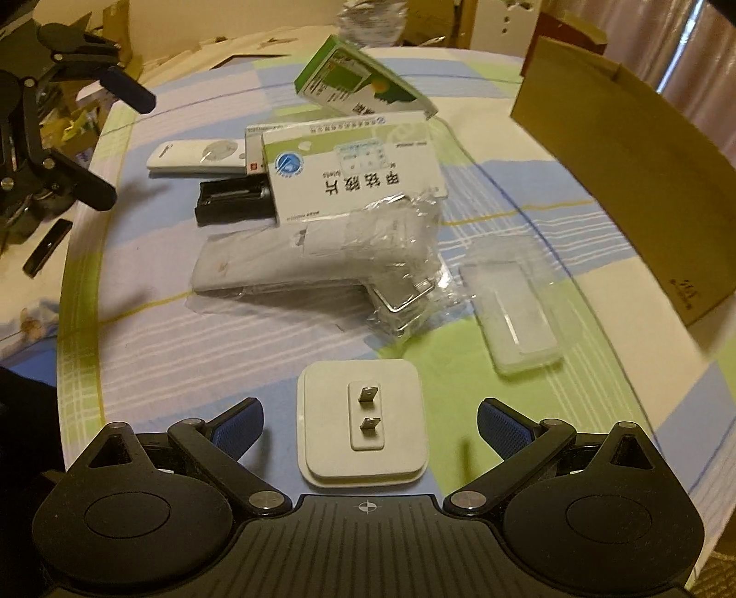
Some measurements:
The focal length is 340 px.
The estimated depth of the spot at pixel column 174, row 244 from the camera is 21.8 centimeters.
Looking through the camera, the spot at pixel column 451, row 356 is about 20.1 centimeters away.
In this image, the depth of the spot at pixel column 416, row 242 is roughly 16.8 centimeters.
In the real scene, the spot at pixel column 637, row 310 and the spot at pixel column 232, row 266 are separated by 32.6 centimeters, point to point.
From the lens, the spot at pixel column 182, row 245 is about 21.8 centimeters away.
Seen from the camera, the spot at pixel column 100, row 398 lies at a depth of 16.0 centimeters.
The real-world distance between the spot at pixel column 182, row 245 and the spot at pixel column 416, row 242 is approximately 16.6 centimeters.
